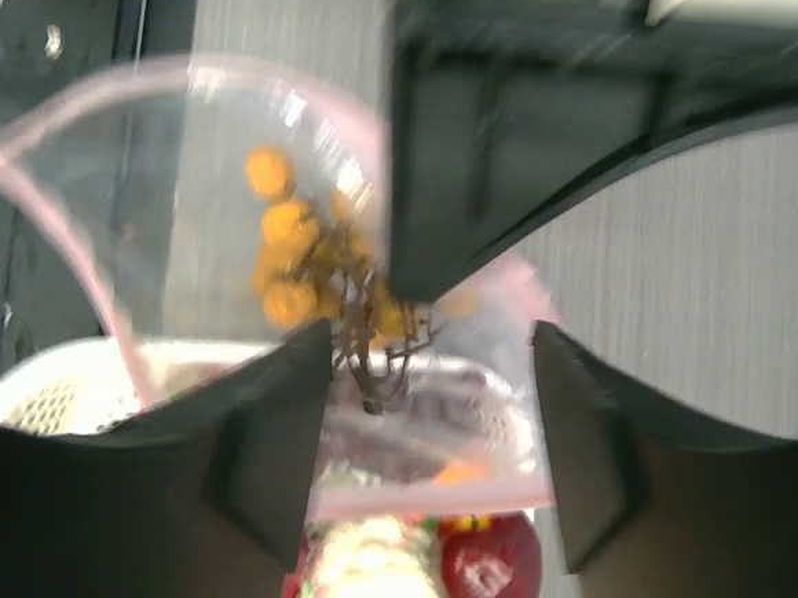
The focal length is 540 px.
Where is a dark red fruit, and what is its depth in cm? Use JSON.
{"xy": [493, 562], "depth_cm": 33.5}
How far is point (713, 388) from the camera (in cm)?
55.8
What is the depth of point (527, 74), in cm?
11.9
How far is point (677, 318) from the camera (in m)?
0.547
